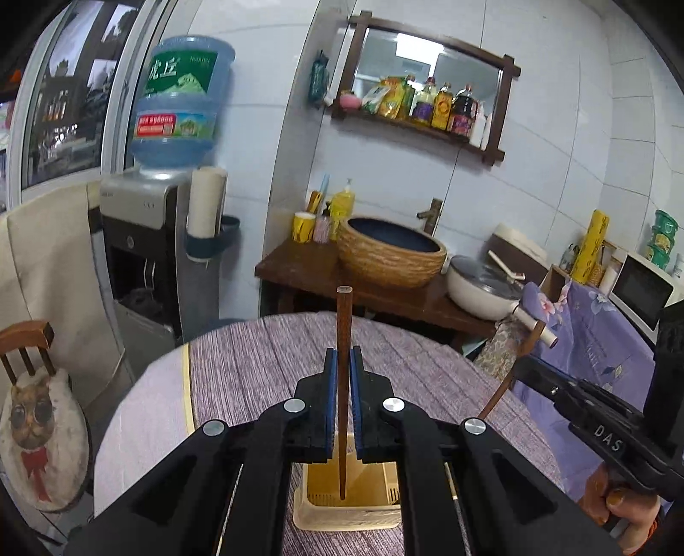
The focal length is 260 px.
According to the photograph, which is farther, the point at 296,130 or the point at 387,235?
the point at 387,235

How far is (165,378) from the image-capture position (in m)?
0.333

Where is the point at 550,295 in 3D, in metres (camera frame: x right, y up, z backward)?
(1.070, -0.043, -1.037)

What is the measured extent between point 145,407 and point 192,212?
0.457 m

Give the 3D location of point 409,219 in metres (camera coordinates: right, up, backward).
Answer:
(0.290, 0.293, -1.085)

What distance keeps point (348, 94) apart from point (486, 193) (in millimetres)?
716

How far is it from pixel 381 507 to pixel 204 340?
418 millimetres

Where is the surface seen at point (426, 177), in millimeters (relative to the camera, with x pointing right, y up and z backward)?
(350, 461, -997)

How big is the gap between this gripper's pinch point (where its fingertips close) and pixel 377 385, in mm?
42

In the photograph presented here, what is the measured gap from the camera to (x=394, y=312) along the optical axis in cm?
75.6

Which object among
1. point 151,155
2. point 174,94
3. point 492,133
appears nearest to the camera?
point 174,94

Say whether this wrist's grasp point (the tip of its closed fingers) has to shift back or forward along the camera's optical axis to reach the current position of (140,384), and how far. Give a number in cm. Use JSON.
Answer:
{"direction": "forward", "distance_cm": 17.3}

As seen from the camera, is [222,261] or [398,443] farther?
[222,261]

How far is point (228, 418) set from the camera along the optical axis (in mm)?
319

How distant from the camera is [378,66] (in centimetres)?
81.0

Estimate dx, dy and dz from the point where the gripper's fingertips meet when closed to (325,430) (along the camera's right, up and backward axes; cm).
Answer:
(-0.5, -0.7, 6.1)

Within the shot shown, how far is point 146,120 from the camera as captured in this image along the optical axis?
41.5cm

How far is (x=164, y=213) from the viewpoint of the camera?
488mm

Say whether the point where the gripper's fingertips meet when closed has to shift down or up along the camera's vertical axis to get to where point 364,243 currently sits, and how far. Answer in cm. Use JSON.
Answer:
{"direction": "up", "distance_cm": 15.9}

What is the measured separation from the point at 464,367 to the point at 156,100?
3.266 ft

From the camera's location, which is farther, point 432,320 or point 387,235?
point 387,235

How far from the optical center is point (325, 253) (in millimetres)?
961

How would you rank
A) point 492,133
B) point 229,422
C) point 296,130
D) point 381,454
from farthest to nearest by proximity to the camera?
1. point 492,133
2. point 296,130
3. point 229,422
4. point 381,454

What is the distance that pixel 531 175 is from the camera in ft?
2.927

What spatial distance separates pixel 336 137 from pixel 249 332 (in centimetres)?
88.1

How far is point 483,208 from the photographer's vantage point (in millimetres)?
1007

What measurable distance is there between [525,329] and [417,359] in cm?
46.4
